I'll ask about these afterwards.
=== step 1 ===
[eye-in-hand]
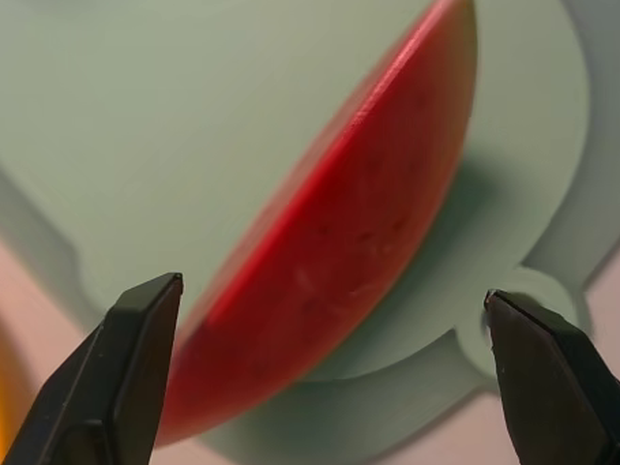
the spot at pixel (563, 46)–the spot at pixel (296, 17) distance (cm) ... 8.4
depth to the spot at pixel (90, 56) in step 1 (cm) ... 20.6
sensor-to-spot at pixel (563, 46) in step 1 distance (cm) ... 17.1
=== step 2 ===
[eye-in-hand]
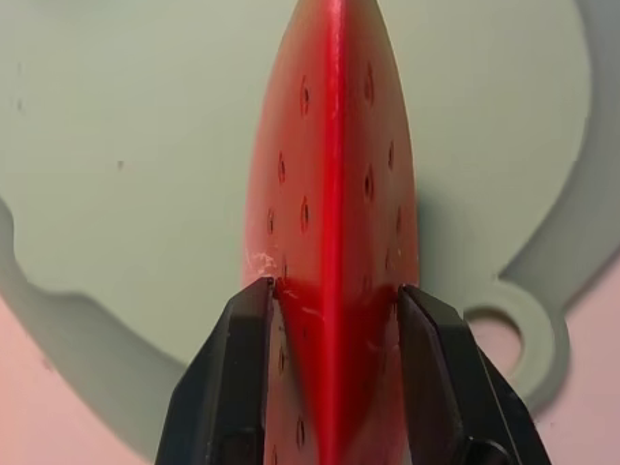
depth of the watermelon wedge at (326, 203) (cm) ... 9.7
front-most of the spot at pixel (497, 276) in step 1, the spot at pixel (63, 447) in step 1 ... spot at pixel (63, 447) in step 1
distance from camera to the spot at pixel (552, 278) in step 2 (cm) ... 14.6
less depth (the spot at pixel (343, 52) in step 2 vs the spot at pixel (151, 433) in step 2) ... spot at pixel (343, 52) in step 2
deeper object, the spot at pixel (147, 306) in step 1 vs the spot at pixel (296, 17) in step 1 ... spot at pixel (296, 17) in step 1
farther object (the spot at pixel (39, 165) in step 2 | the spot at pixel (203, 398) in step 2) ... spot at pixel (39, 165) in step 2
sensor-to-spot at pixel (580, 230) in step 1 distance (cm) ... 16.4
